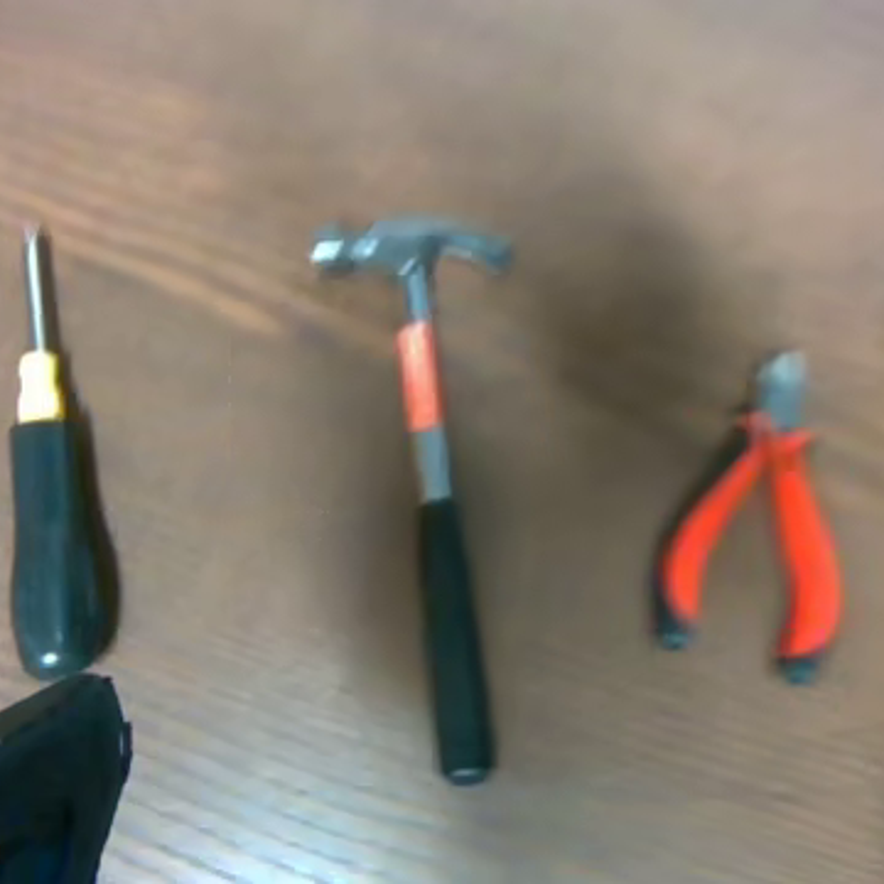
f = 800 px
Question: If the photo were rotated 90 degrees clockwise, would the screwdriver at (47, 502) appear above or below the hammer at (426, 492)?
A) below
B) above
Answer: B) above

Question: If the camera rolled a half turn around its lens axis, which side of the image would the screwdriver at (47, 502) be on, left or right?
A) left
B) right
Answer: B) right

